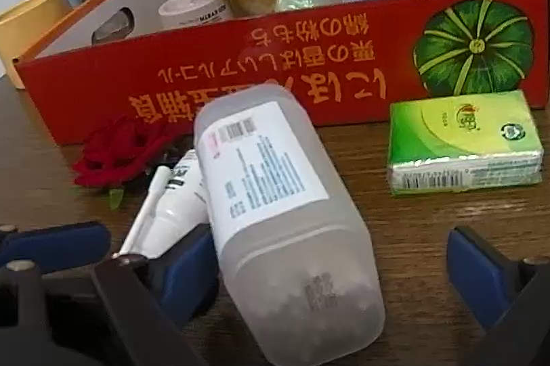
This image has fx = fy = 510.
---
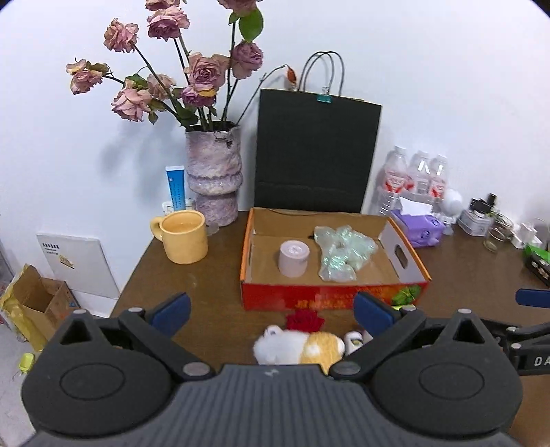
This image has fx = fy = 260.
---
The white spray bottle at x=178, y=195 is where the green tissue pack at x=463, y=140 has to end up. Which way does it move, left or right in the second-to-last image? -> left
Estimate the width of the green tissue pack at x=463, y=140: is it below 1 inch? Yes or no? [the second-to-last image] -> no
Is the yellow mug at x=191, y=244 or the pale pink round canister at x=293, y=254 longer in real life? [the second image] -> the yellow mug
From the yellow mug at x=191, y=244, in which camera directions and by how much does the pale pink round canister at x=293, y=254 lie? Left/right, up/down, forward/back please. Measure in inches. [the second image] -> 7.7 inches to the right; 0.6 inches down; 0.6 inches back
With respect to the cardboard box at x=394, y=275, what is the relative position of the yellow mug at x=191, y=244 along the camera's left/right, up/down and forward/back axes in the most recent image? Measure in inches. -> 16.5 inches to the left; 2.7 inches up; 0.6 inches back
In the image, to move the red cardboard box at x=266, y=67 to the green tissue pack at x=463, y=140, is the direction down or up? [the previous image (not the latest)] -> down
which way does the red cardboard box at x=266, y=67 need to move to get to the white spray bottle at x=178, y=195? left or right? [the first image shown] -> left
